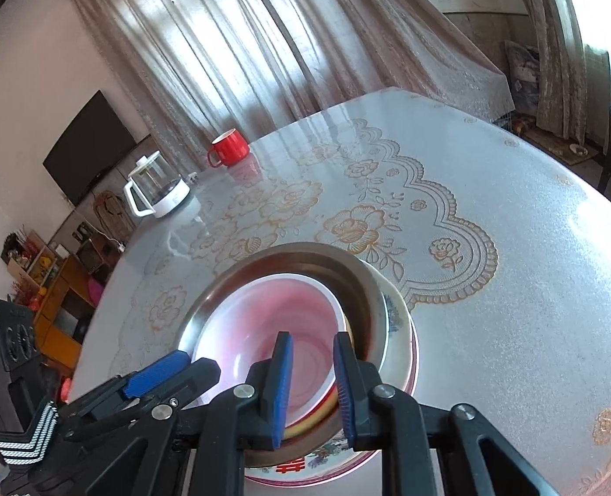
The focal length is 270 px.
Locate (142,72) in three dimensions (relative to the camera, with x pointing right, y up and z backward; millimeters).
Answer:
(-1129, 1245, -1317)

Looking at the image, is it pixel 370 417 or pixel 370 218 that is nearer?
pixel 370 417

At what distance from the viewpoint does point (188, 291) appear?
380mm

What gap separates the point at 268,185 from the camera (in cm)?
51.7

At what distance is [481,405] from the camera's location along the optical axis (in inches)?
5.17

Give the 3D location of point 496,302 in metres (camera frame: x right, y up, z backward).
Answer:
(0.157, -0.042, -0.178)

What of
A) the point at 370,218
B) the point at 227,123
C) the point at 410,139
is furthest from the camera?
the point at 227,123

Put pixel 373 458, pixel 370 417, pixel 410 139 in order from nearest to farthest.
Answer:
pixel 370 417 → pixel 373 458 → pixel 410 139

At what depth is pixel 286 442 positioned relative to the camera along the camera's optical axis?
0.112m

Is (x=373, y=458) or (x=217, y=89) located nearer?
(x=373, y=458)

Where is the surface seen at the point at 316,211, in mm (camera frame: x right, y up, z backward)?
(16, 51, -376)

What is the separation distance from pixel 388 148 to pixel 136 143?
203.4 cm

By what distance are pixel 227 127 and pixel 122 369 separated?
173.6 cm

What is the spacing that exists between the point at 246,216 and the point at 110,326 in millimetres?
362

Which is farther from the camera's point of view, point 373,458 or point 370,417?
point 373,458

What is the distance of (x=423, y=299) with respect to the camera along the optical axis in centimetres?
21.4

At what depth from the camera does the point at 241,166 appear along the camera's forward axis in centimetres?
68.3

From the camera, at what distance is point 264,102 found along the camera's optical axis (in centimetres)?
161.3

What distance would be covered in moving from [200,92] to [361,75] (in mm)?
1056

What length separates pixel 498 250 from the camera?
0.209m

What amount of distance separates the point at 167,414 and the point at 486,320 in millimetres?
216

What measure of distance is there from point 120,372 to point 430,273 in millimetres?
454

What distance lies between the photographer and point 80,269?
7.128ft
